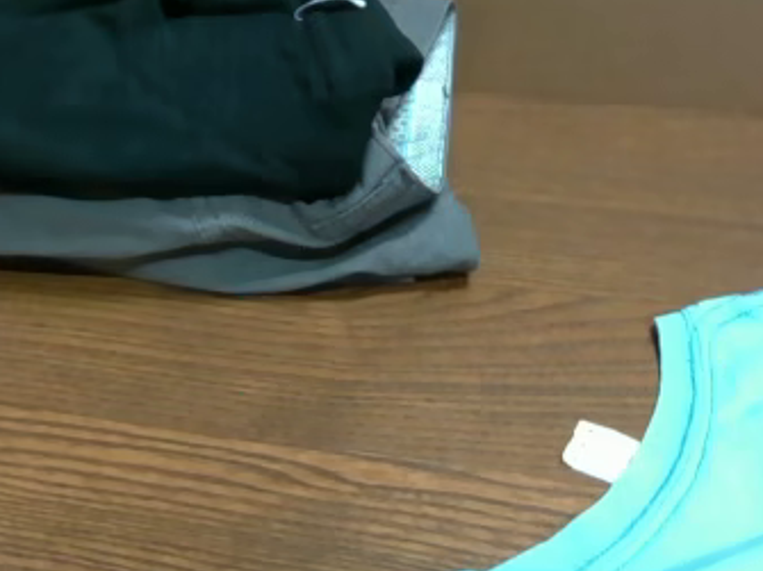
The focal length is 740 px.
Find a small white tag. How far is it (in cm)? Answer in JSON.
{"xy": [600, 449], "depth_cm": 28.2}
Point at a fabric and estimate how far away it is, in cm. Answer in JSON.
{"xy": [124, 76], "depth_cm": 32.4}
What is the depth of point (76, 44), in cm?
33.8
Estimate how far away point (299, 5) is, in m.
0.353
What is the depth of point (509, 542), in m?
0.251
